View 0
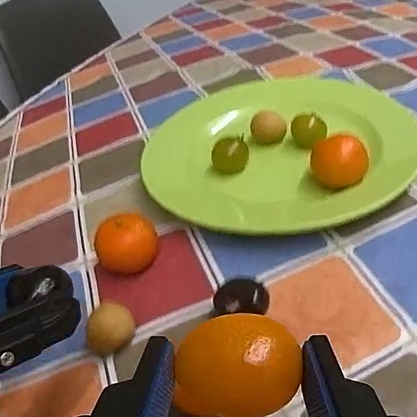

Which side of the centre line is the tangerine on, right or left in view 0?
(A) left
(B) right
B
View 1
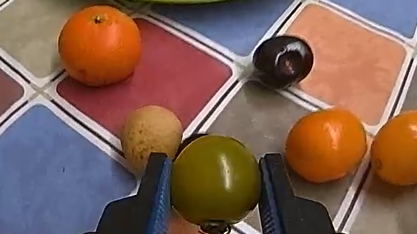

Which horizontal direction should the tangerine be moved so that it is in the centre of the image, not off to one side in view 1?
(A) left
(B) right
B
